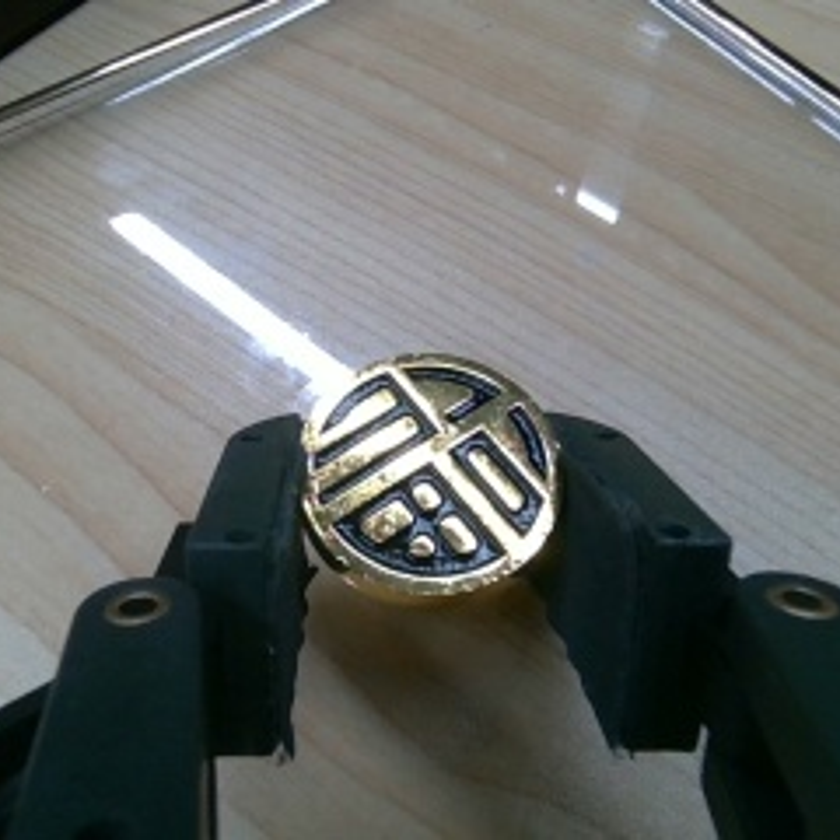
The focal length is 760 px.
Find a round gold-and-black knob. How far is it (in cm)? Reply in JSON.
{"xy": [428, 477], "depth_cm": 8.9}
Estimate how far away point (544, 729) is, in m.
0.105
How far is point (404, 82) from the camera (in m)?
0.167
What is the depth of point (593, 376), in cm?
13.1
